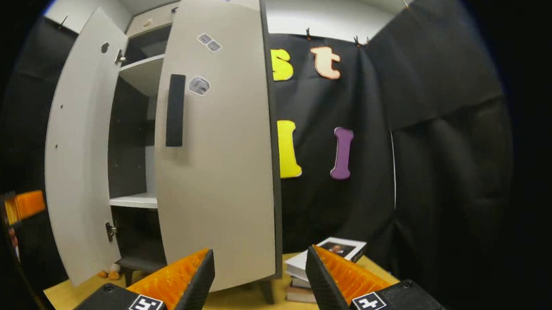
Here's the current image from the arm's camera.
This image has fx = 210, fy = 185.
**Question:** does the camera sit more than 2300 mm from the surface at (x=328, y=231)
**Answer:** Nope

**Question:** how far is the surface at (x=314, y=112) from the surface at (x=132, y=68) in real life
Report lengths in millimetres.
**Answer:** 844 mm

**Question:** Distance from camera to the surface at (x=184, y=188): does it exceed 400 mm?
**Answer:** Nope

